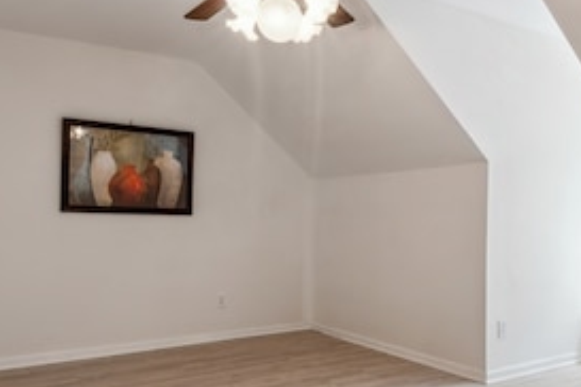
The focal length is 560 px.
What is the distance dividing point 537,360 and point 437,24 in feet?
8.35

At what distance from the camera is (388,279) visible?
468 cm

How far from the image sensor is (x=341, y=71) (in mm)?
4062

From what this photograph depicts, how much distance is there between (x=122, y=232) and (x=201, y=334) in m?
1.13

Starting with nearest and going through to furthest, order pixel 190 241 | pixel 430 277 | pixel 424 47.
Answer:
pixel 424 47 → pixel 430 277 → pixel 190 241

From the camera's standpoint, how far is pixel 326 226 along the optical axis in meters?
5.49

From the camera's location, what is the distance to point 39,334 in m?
4.55

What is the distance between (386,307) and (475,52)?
2.20 m

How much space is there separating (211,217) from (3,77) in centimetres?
189

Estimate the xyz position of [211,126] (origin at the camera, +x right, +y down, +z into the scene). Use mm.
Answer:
(-656, -582, 5275)

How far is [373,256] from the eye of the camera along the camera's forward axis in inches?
192

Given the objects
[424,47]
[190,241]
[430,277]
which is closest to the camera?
[424,47]

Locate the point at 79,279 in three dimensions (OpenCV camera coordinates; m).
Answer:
(-1.62, 0.71, 4.71)

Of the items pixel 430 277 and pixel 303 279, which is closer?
pixel 430 277

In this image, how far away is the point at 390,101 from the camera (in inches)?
156

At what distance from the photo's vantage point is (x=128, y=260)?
489 centimetres

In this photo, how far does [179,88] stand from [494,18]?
2715mm

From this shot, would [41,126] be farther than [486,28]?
Yes

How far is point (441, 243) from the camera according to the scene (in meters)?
4.17

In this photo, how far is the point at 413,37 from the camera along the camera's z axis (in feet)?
11.4

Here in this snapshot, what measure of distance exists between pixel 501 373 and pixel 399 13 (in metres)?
2.53

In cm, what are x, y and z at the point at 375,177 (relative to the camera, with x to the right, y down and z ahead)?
(78, -13, 489)

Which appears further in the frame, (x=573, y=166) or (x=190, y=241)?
(x=190, y=241)
